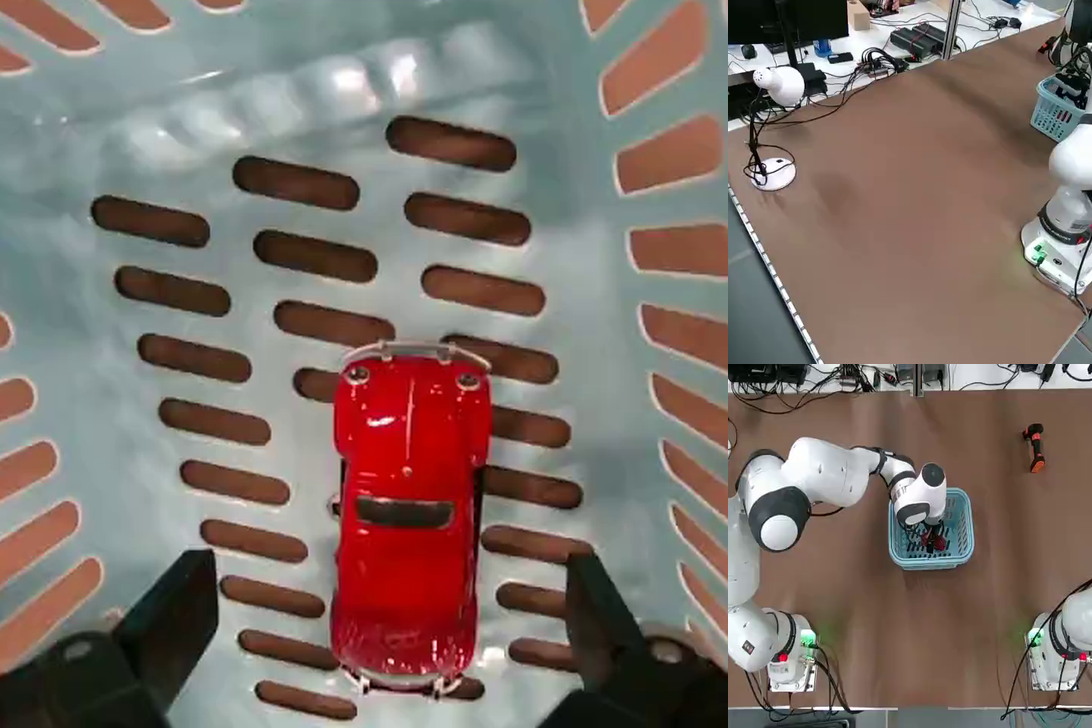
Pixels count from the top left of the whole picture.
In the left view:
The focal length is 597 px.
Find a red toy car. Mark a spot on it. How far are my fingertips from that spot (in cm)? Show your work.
Where the fingertips would meet: at (395, 561), depth: about 15.6 cm
Red toy car: at (411, 515), depth: about 15.2 cm
Forward = object depth - fingertip depth = 15.2 - 15.6 = -0.4 cm
Right of the fingertips: about 0.4 cm
Down from the fingertips: about -1.3 cm
Distance = sqrt(forward^2 + right^2 + down^2) = sqrt((-0.4)^2 + 0.4^2 + (-1.3)^2) = 1.4 cm
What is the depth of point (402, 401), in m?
0.15
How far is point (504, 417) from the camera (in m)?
0.19
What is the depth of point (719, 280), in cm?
11.5
